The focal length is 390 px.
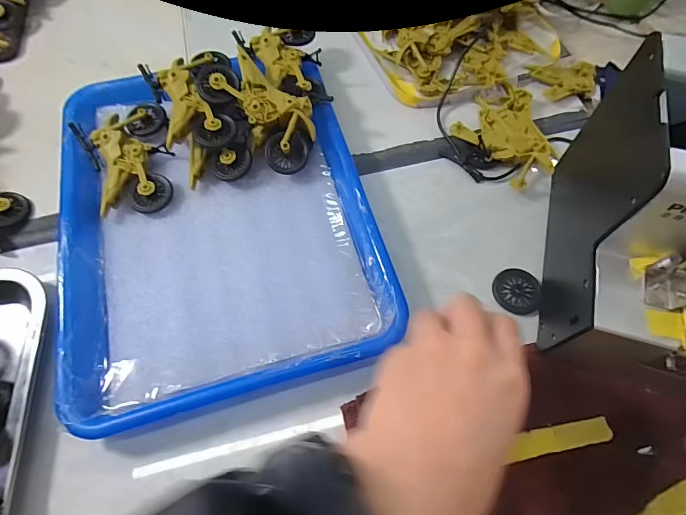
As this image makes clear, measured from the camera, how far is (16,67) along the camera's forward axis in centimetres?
45.0

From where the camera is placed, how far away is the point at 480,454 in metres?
0.157

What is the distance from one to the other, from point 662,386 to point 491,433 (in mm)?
190

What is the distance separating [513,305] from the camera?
1.038 ft

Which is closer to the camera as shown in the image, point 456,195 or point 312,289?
point 312,289

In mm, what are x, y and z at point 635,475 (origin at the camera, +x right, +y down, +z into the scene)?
(191, 142, 258)

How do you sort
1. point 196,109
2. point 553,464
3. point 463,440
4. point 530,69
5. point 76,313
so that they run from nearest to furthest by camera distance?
point 463,440, point 553,464, point 76,313, point 196,109, point 530,69

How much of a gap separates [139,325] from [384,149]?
27.1cm

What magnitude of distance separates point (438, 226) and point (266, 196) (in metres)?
0.159

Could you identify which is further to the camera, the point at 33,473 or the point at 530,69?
the point at 530,69

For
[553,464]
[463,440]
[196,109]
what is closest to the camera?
[463,440]

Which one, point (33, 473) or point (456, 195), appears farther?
point (456, 195)

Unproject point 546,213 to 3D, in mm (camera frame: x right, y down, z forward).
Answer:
(179, -39, 348)

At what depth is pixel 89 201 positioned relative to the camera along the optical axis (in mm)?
354

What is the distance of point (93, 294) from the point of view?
1.037 feet

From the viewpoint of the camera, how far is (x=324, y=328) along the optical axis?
0.997 ft

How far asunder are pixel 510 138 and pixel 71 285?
401mm

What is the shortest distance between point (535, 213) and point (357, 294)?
17.6 centimetres

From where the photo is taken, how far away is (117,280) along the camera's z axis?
1.064ft

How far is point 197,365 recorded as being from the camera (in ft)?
0.960

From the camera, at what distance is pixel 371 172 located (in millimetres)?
379

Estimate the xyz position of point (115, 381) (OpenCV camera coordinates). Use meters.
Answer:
(-0.167, 0.091, 0.290)

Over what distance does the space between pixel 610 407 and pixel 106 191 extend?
1.406 ft
